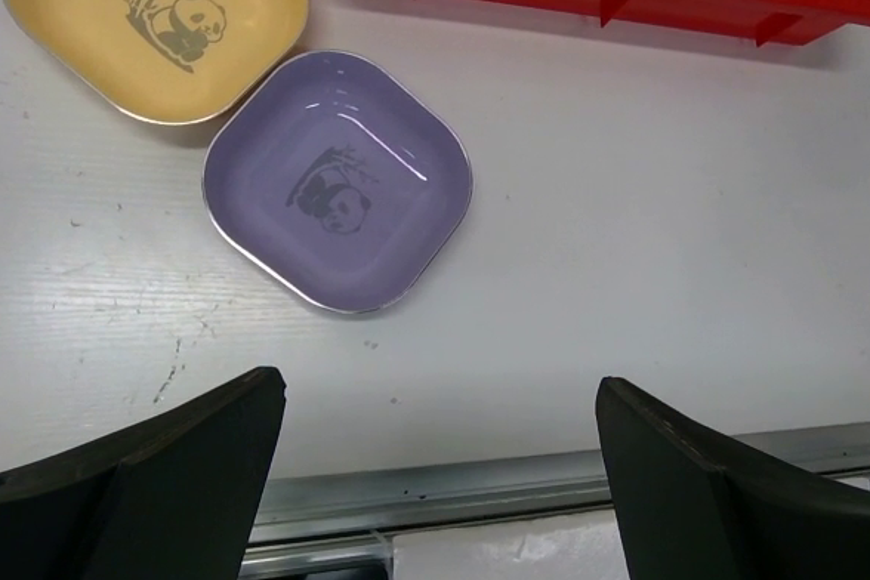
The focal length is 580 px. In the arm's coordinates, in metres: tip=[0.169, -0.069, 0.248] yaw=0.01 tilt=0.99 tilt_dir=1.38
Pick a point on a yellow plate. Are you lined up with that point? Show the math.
Yellow plate: pixel (172, 36)
Going straight down, the gripper lands at: (345, 370)
Offset right in the image ≈ -0.113 m
Offset up in the image ≈ 0.206 m
Image right, in the arm's axes = (cos(yaw), sin(yaw)) = (cos(0.01), sin(0.01)) = (1.000, 0.010)
Image up, in the arm's axes = (-sin(yaw), cos(yaw)) = (-0.010, 1.000)
Move = offset right · image right + offset up · image up = -0.113 · (1.000, 0.010) + 0.206 · (-0.010, 1.000) = (-0.115, 0.205) m
Target = tip + move = (0.169, -0.069) + (-0.115, 0.205) = (0.054, 0.136) m
Length of the move = √((-0.115)² + 0.205²) = 0.235 m
Lined up (within 0.02 m)? 0.235 ≥ 0.02, so no
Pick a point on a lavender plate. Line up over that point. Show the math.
Lavender plate: pixel (339, 184)
Going straight down, the gripper lands at: (345, 370)
Offset right in the image ≈ -0.008 m
Offset up in the image ≈ 0.122 m
Image right, in the arm's axes = (cos(yaw), sin(yaw)) = (cos(0.01), sin(0.01)) = (1.000, 0.010)
Image up, in the arm's axes = (-sin(yaw), cos(yaw)) = (-0.010, 1.000)
Move = offset right · image right + offset up · image up = -0.008 · (1.000, 0.010) + 0.122 · (-0.010, 1.000) = (-0.009, 0.122) m
Target = tip + move = (0.169, -0.069) + (-0.009, 0.122) = (0.160, 0.053) m
Length of the move = √((-0.009)² + 0.122²) = 0.122 m
Lined up already (within 0.02 m)? 0.122 ≥ 0.02, so no
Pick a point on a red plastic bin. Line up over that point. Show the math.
Red plastic bin: pixel (790, 2)
Going straight down, the gripper lands at: (345, 370)
Offset right in the image ≈ 0.289 m
Offset up in the image ≈ 0.256 m
Image right, in the arm's axes = (cos(yaw), sin(yaw)) = (cos(0.01), sin(0.01)) = (1.000, 0.010)
Image up, in the arm's axes = (-sin(yaw), cos(yaw)) = (-0.010, 1.000)
Move = offset right · image right + offset up · image up = 0.289 · (1.000, 0.010) + 0.256 · (-0.010, 1.000) = (0.286, 0.259) m
Target = tip + move = (0.169, -0.069) + (0.286, 0.259) = (0.455, 0.190) m
Length of the move = √(0.286² + 0.259²) = 0.386 m
Lined up already (within 0.02 m)? 0.386 ≥ 0.02, so no
